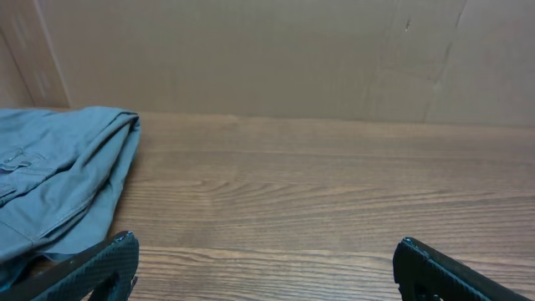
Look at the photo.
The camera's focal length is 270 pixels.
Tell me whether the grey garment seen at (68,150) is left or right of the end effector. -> left
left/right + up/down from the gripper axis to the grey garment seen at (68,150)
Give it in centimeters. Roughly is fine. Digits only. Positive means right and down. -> [-24, 7]
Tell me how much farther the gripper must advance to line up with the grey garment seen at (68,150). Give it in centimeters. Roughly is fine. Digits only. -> 22
